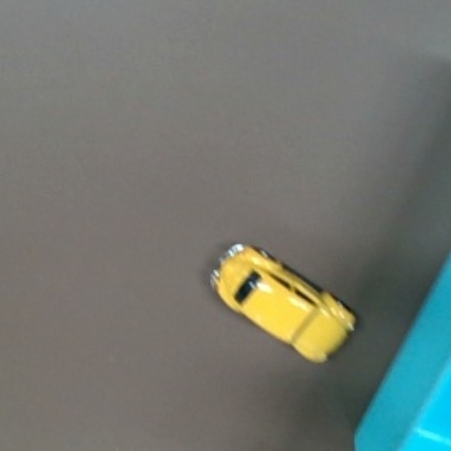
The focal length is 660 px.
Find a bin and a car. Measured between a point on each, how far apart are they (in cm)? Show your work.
Bin: pixel (431, 443), depth ≈ 52.1 cm
Car: pixel (285, 302), depth ≈ 46.0 cm
Difference across the image ≈ 17.1 cm
Depth difference = 52.1 - 46.0 = 6.1 cm
Total distance = √(difference across the image² + depth difference²) = √(17.1² + 6.1²) = 18.2 cm
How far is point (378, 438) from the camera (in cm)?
45.0
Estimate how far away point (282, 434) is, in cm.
53.2
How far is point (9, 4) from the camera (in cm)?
44.2
